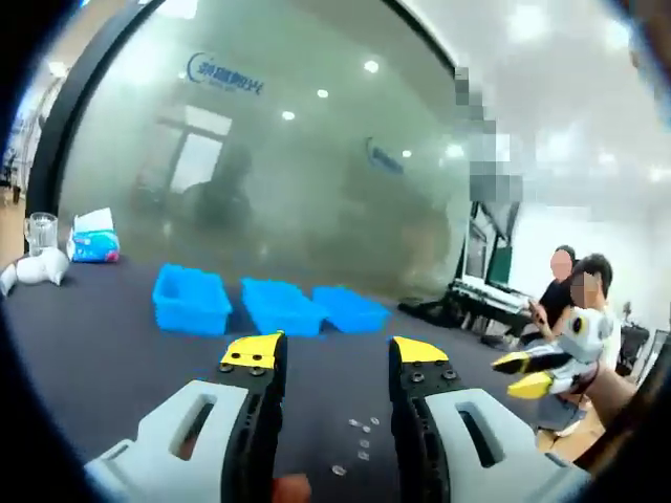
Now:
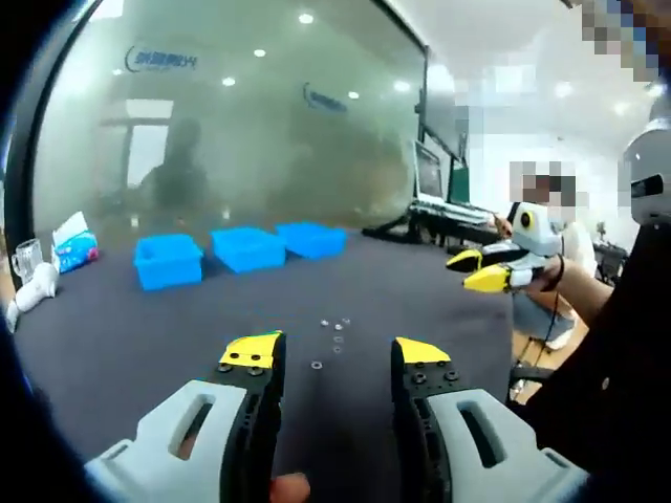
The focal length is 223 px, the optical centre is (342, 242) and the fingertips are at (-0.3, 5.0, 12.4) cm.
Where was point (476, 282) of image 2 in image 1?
[520, 389]
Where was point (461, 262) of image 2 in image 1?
[507, 363]
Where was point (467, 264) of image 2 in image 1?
[511, 366]
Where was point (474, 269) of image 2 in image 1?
[517, 372]
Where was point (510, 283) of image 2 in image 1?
[549, 390]
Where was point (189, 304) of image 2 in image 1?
[204, 362]
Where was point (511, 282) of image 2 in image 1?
[550, 389]
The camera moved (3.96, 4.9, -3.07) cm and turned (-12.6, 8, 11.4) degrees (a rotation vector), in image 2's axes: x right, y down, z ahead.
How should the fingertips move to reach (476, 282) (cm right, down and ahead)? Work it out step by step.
Match in image 1: (520, 389)
Lens distortion: too large to triangulate
Depth by eye ≈ 22.1 cm
Right of the camera ≈ 15.5 cm
Down from the camera ≈ 4.6 cm
From the fingertips = (right, down, depth) − fingertips = (15.5, 4.6, 22.1) − (-0.3, 5.0, 12.4) = (15.8, -0.4, 9.7) cm
Between the fingers? no
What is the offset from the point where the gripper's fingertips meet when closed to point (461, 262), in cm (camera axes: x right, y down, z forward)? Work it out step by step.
Match in image 1: (507, 363)
Lens distortion: too large to triangulate
Depth by eye ≈ 28.1 cm
Right of the camera ≈ 16.8 cm
Down from the camera ≈ 2.8 cm
From the fingertips = (right, down, depth) − fingertips = (16.8, 2.8, 28.1) − (-0.3, 5.0, 12.4) = (17.1, -2.2, 15.7) cm
Between the fingers? no
